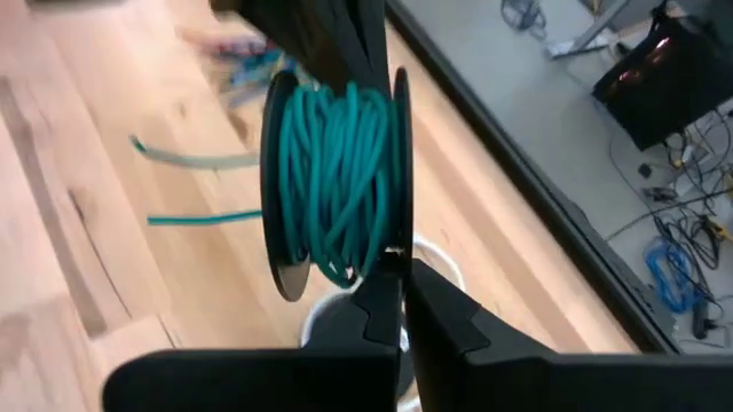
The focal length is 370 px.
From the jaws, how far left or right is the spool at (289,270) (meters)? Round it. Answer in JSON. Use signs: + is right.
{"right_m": -0.03}

